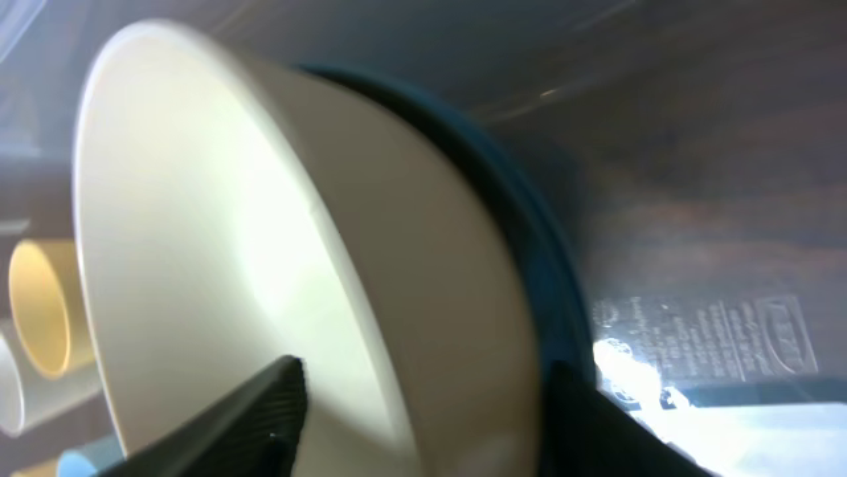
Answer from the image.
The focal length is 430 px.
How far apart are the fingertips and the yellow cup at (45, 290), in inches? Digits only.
10.8
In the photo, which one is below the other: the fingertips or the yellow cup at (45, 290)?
the fingertips
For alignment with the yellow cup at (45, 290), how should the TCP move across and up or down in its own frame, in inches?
8.8 to the left, then 2.5 down
